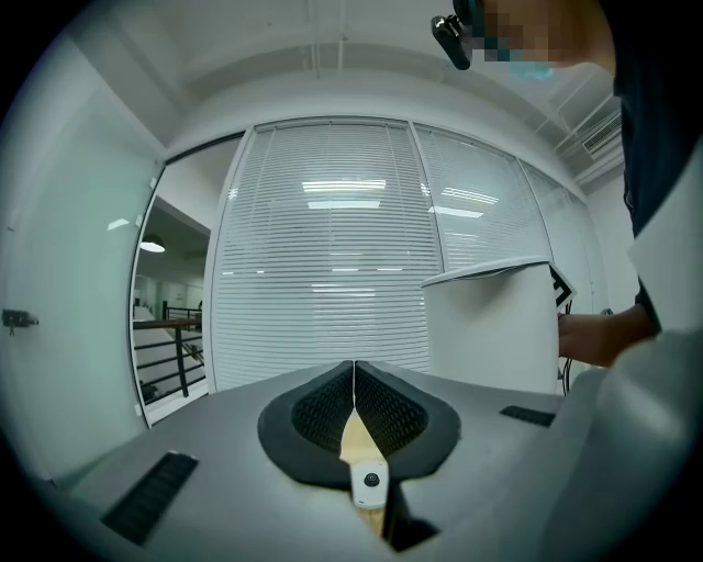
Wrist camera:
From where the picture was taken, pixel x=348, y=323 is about 70.2cm away.
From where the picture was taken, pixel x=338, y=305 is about 71.1cm away.
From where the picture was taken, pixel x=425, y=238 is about 77.9cm away.
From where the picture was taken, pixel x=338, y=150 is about 84.2cm away.
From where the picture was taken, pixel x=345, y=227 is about 76.9cm away.
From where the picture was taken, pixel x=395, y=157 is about 85.3cm away.
